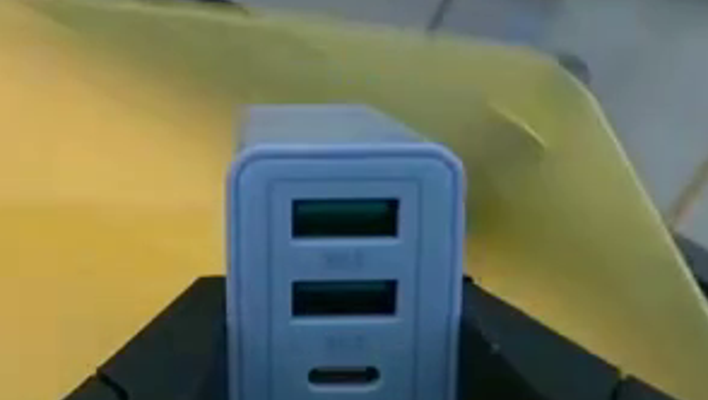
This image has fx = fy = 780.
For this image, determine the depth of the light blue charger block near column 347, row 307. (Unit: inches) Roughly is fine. 3 in
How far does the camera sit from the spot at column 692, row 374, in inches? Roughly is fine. 7 in
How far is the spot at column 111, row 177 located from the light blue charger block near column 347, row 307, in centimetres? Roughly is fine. 14 cm
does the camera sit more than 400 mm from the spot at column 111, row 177 No
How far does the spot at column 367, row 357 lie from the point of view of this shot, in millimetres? 90 mm
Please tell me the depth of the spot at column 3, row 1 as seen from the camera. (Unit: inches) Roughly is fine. 6 in
